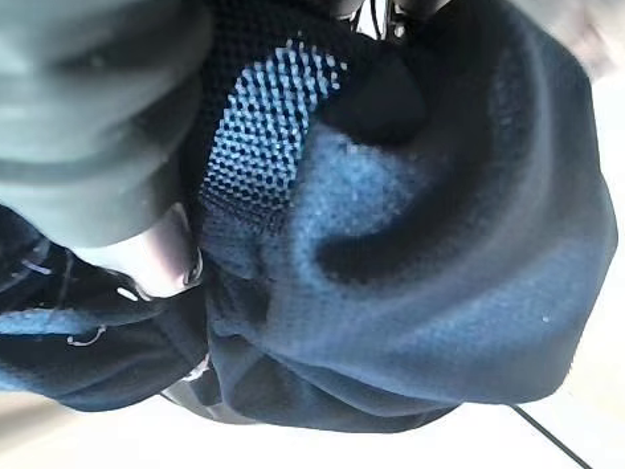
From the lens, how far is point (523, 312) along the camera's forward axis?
84 millimetres

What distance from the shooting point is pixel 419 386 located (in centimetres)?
8.7

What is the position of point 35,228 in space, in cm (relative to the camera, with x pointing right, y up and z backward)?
(-5.2, 0.1, -7.4)

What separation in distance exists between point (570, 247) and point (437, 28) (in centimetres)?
4.6

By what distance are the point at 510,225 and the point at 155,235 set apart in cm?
6.0

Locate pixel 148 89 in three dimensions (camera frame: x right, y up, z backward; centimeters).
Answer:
(-2.2, 1.9, -5.4)

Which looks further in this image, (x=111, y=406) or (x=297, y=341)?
(x=111, y=406)

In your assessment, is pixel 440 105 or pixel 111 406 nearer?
pixel 440 105

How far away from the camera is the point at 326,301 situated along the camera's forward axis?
72mm

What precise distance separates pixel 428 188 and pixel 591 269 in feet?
0.130

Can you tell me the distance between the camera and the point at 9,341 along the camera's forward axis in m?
0.090

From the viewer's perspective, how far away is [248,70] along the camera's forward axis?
0.218 ft

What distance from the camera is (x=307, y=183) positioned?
6.8 cm

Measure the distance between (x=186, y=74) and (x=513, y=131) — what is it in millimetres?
50

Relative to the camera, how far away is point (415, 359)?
0.084 metres

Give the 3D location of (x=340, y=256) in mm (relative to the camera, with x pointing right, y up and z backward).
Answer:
(5, -4, -71)

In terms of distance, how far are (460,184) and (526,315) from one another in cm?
3.4

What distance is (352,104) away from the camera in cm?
6.6

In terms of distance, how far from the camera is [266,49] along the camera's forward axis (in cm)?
6.6

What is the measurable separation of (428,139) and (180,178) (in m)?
0.042

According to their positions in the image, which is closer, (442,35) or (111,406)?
(442,35)
